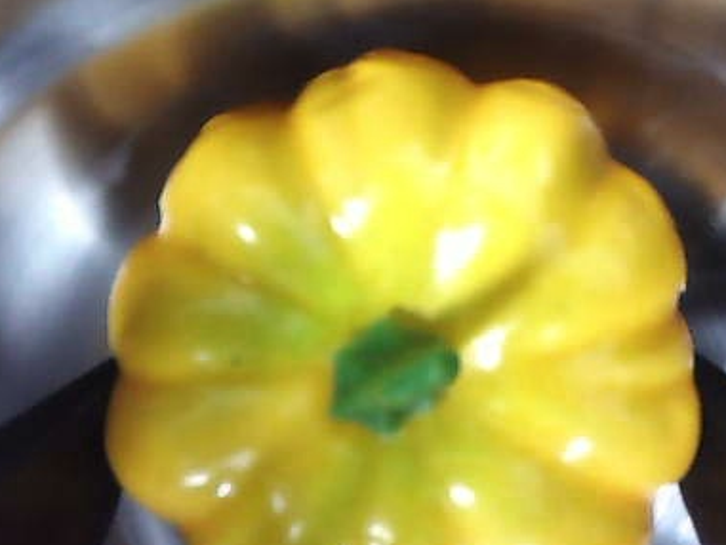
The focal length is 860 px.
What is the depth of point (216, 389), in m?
0.099
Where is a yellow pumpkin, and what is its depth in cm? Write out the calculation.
Pixel: (404, 349)
Edges: (111, 343), (688, 343)
Size in pixels = 688 - 111 = 577 px
True size ≈ 6.8 cm
Depth = focal length · true size / size in pixels = 860 · 6.8 / 577 = 10.1 cm
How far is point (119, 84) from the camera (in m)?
0.119
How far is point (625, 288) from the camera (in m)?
0.098
